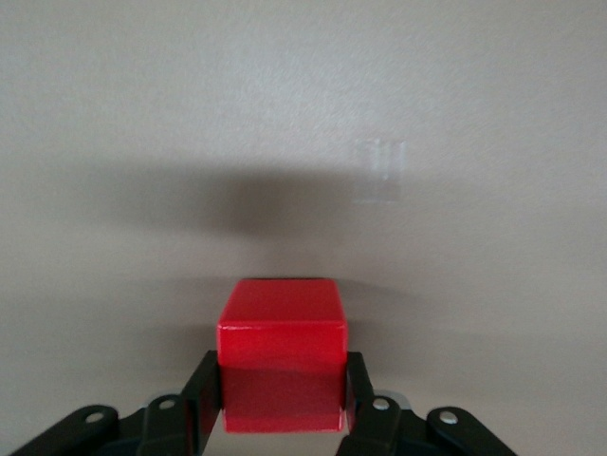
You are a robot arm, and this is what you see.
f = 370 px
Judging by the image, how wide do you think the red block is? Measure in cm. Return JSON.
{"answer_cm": 5.1}

